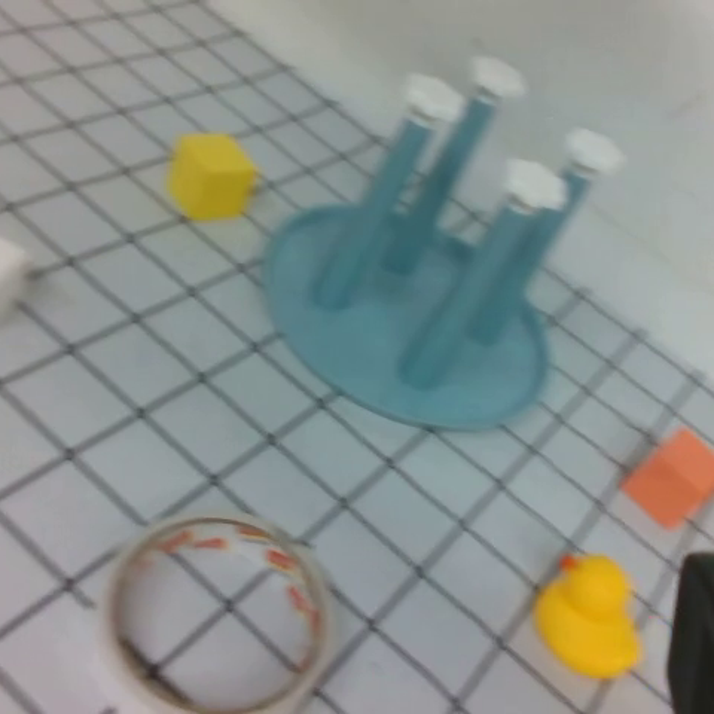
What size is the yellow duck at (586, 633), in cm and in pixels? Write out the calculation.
Physical size ~ 5.4 cm
Endpoints: (574, 556), (593, 679)
Apparent size = sqrt((593 - 574)**2 + (679 - 556)**2) = 124 px
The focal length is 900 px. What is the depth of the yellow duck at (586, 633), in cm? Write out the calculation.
Depth = focal length * physical size / apparent size = 900 * 5.4 / 124 = 39.2 cm
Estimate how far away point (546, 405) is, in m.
0.524
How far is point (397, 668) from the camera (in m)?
0.372
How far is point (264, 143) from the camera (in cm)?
60.6
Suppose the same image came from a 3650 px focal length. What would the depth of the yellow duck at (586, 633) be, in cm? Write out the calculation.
Depth = focal length * physical size / apparent size = 3650 * 5.4 / 124 = 159.0 cm
